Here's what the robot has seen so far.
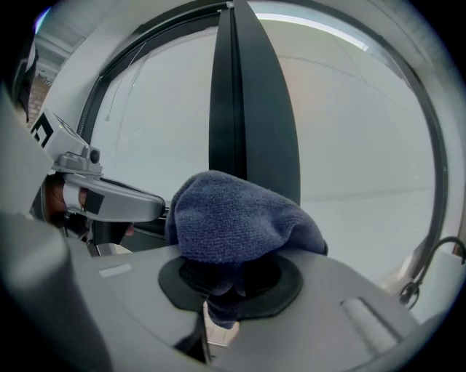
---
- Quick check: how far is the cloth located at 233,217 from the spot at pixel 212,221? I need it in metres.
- 0.013 m.
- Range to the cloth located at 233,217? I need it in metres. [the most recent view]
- 0.066 m.
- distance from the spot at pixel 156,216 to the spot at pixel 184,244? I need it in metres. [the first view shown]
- 0.066 m.
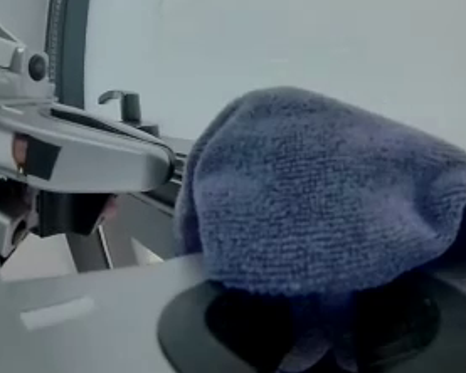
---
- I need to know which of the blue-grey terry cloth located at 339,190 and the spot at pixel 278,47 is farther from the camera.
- The spot at pixel 278,47.
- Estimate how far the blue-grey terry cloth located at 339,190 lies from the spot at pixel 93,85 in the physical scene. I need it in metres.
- 0.651 m.
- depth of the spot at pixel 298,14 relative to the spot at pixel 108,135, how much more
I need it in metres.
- 0.034 m.
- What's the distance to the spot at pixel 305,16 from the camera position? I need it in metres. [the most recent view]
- 0.173 m.
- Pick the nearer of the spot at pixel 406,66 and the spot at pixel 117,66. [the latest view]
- The spot at pixel 406,66.
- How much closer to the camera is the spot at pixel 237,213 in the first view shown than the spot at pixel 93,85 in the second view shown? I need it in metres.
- 0.497 m.
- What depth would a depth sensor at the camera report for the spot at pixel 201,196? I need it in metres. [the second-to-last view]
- 0.072 m.
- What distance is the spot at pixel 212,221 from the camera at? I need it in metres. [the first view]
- 0.065 m.
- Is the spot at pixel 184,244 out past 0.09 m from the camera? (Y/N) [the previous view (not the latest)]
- N.
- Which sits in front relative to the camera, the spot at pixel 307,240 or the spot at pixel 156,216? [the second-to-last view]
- The spot at pixel 307,240.
